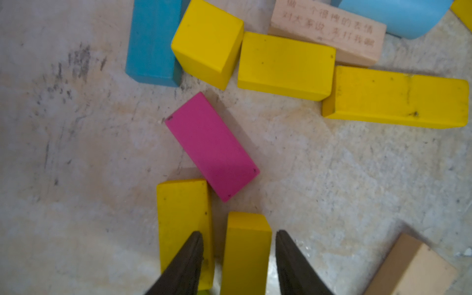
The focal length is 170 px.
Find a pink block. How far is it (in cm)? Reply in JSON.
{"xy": [212, 146], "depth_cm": 9.9}
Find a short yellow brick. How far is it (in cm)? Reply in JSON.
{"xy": [246, 255], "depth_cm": 8.9}
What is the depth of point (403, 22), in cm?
10.4
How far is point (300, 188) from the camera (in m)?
0.117
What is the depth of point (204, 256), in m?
0.097
